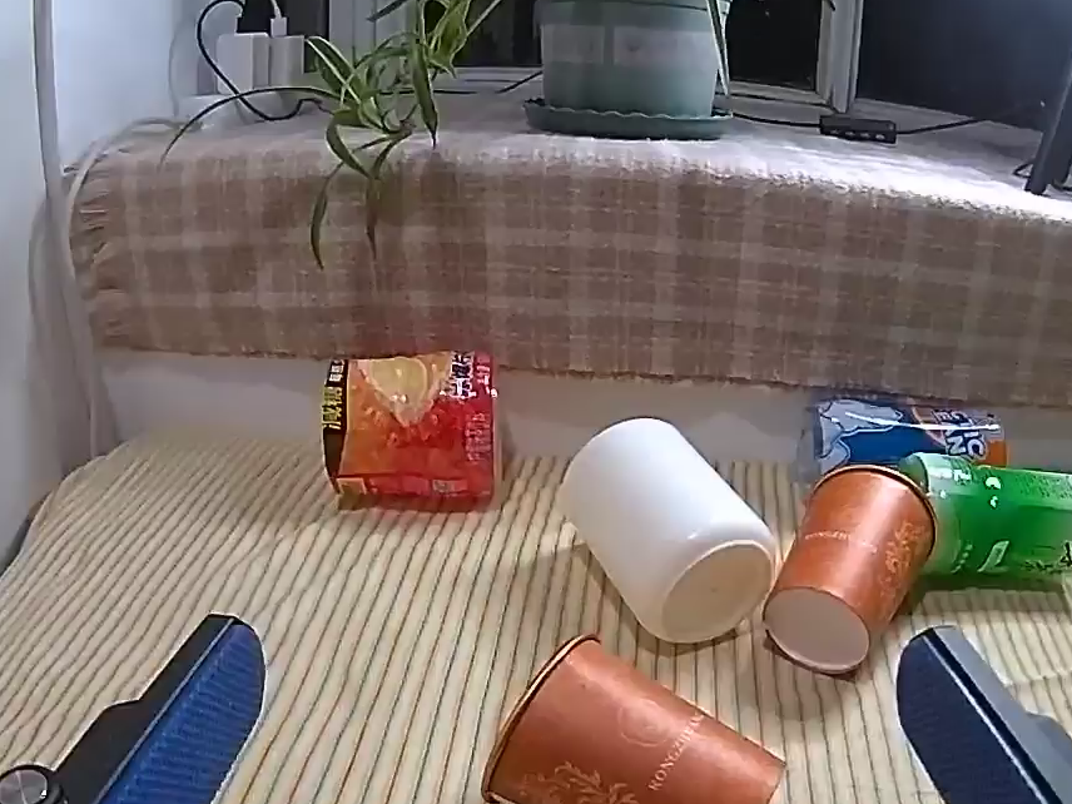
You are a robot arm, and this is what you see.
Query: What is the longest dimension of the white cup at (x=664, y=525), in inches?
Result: At its longest, the white cup at (x=664, y=525) measures roughly 4.5 in.
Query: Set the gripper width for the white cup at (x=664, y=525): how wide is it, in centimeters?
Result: The real width of the white cup at (x=664, y=525) is roughly 7.0 cm.
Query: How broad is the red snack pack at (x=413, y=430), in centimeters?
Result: The true width of the red snack pack at (x=413, y=430) is 9.5 cm.
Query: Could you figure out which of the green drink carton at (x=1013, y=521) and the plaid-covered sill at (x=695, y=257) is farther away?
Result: Depth comparison of the green drink carton at (x=1013, y=521) and the plaid-covered sill at (x=695, y=257): the farther is the plaid-covered sill.
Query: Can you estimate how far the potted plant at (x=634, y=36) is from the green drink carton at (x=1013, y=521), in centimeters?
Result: In the real scene, the green drink carton at (x=1013, y=521) and the potted plant at (x=634, y=36) are separated by 37.7 cm, point to point.
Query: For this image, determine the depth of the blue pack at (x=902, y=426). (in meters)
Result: The camera is separated from the blue pack at (x=902, y=426) by 0.427 m.
